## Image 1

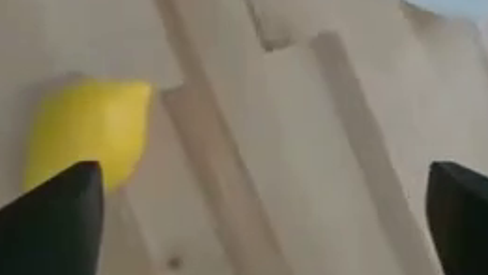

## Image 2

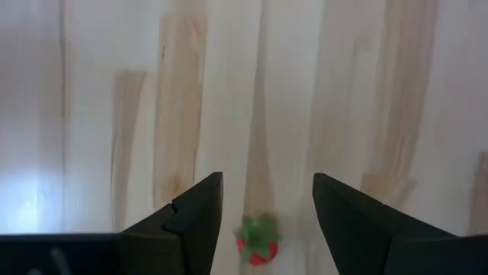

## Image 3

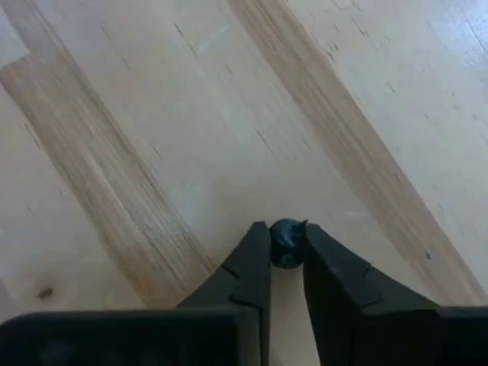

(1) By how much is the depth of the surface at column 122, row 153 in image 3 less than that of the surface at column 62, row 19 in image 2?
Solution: 120 millimetres
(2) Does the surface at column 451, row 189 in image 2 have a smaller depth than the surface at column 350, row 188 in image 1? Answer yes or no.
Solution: Yes
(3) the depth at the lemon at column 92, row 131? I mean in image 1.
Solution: 234 millimetres
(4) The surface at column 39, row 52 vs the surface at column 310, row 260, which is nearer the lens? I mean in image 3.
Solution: The surface at column 310, row 260
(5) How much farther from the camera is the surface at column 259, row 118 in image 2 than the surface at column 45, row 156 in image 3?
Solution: 99 millimetres
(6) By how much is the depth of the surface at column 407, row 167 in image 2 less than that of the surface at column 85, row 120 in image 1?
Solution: 42 millimetres
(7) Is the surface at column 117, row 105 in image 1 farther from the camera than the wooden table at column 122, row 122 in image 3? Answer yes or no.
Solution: Yes
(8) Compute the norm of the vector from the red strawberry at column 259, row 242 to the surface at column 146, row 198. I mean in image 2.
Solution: 110 millimetres
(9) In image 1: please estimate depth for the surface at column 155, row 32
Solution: 281 millimetres
